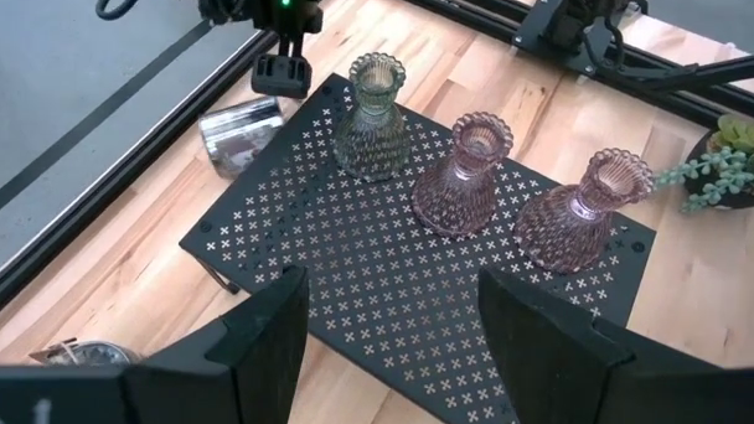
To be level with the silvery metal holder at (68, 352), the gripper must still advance 16cm.
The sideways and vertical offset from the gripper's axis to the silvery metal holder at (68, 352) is 24cm to the left and 15cm down.
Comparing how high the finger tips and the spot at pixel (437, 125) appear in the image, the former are lower.
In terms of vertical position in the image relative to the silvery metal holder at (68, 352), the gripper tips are further up.
